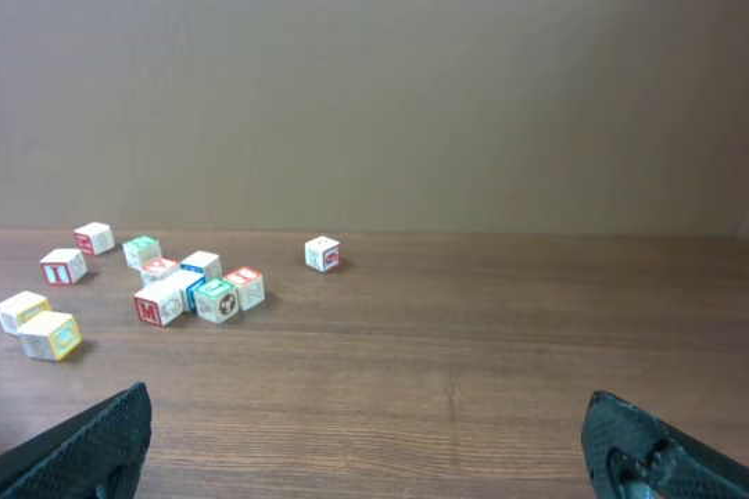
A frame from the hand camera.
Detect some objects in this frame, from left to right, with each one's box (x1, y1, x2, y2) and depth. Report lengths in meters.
- white letter block: [18, 310, 82, 360], 0.377 m
- white letter block: [40, 248, 87, 286], 0.492 m
- white letter block: [75, 222, 115, 255], 0.560 m
- white letter block: [123, 236, 162, 270], 0.520 m
- white letter block: [135, 280, 184, 326], 0.420 m
- white letter block: [140, 258, 179, 286], 0.472 m
- white letter block: [162, 269, 205, 312], 0.448 m
- white letter block: [180, 251, 222, 283], 0.484 m
- white letter block: [194, 279, 239, 323], 0.429 m
- white letter block: [225, 268, 265, 310], 0.453 m
- white letter block: [305, 236, 340, 273], 0.520 m

